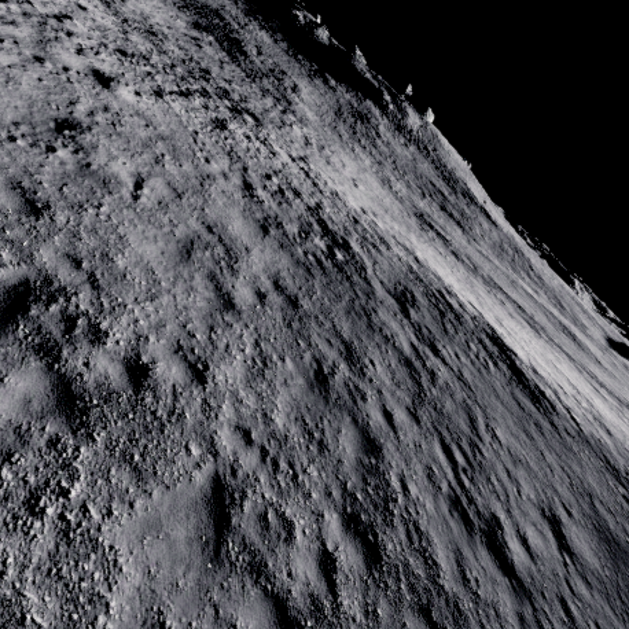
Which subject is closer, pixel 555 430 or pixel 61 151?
pixel 61 151

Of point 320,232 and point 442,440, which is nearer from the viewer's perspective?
point 442,440

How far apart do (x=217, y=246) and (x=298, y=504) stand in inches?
250

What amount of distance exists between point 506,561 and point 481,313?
1608cm

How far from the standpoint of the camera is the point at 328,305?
12.2m

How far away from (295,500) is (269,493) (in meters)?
0.50

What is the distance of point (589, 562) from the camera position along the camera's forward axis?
11100mm

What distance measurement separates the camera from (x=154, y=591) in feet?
16.0

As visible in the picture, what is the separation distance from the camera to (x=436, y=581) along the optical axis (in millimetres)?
7683

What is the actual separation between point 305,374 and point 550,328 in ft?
125

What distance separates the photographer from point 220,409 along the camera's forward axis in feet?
23.8

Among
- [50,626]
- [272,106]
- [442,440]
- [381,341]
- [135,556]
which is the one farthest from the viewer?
[272,106]

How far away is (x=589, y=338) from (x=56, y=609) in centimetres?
6519

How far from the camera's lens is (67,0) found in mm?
19018

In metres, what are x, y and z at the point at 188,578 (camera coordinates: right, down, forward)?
(-1.51, 3.17, 5.21)

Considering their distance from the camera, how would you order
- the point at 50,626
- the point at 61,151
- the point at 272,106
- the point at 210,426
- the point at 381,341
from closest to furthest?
1. the point at 50,626
2. the point at 210,426
3. the point at 61,151
4. the point at 381,341
5. the point at 272,106

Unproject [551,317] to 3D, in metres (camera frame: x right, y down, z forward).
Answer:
(25.06, 0.37, 47.30)

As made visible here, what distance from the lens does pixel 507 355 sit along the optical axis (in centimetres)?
1993

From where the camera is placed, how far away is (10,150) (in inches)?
327

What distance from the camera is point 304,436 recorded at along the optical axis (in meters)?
8.10

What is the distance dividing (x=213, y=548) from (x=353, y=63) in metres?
84.9

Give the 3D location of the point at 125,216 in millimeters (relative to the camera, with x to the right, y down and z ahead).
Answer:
(-3982, -2069, 9160)

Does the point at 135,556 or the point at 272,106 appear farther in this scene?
the point at 272,106
